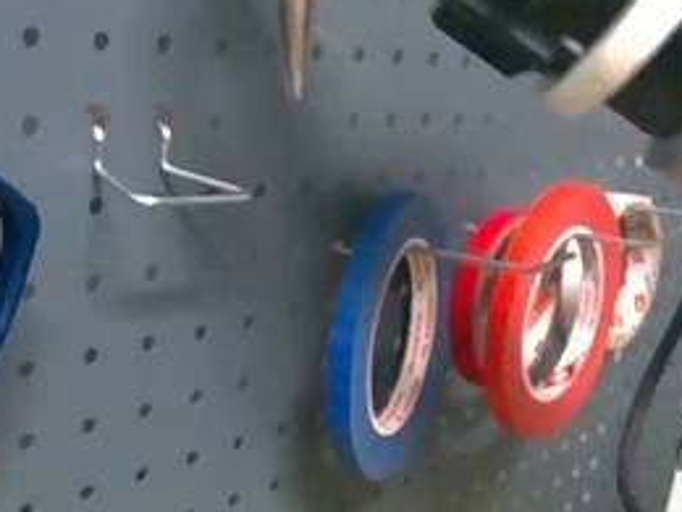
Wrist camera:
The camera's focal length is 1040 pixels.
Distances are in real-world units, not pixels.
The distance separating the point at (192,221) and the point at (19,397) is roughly 0.081 m.
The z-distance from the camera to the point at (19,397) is 0.296 m.
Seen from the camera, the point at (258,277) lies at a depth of 0.367 m.
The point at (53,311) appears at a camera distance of 0.299 m.
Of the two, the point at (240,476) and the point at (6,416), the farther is the point at (240,476).
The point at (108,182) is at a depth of 0.306 m.
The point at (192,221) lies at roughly 0.337 m from the camera.
